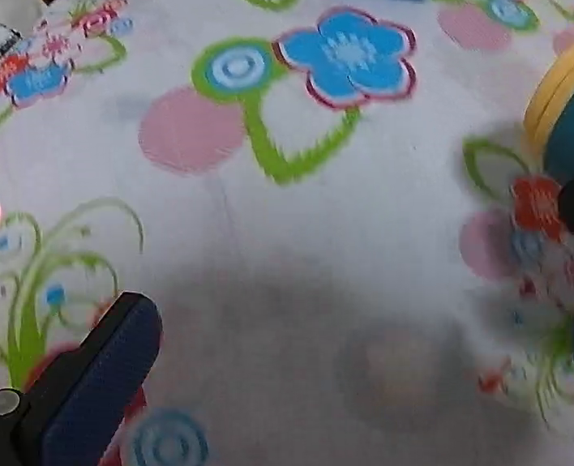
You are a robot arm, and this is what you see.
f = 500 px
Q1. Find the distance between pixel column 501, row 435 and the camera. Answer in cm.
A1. 16.6

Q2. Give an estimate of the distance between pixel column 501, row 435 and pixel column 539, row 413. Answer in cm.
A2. 1.9

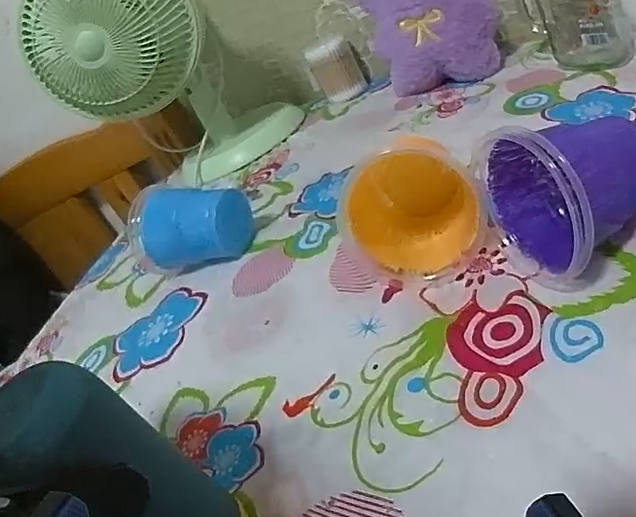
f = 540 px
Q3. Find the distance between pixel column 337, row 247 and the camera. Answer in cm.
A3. 36.1

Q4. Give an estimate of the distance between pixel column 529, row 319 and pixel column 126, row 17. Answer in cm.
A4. 46.9

